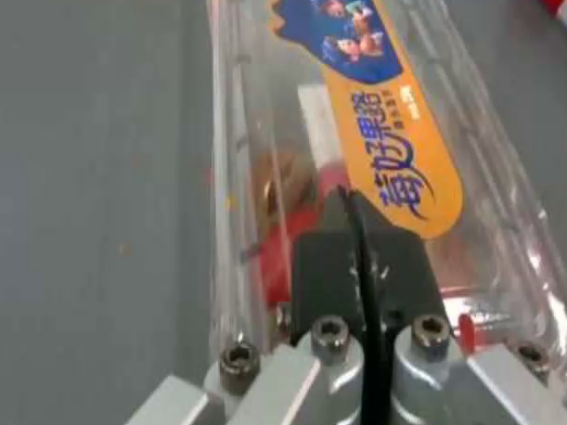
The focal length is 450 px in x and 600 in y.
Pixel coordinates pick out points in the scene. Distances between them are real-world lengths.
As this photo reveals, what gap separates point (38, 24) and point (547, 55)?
0.953 feet

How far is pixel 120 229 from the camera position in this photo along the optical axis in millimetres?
156

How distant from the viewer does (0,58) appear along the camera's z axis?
187 mm

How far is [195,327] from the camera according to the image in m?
0.144

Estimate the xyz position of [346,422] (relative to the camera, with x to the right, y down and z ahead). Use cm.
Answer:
(1.3, 3.2, 9.0)

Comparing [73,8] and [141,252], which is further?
[73,8]

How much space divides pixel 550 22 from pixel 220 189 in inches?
10.68

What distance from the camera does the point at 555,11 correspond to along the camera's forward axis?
318mm

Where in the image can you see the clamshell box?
[364,136]

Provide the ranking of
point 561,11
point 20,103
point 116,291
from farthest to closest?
point 561,11 > point 20,103 > point 116,291

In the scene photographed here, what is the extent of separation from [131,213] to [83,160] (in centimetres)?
2.6

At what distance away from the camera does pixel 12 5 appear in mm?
206

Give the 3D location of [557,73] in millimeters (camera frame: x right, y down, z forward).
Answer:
(173, -66, 273)

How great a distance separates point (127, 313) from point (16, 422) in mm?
36

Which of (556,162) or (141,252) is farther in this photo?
(556,162)

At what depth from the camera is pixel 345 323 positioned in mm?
93

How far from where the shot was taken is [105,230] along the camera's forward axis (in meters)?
0.155

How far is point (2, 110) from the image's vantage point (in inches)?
6.83
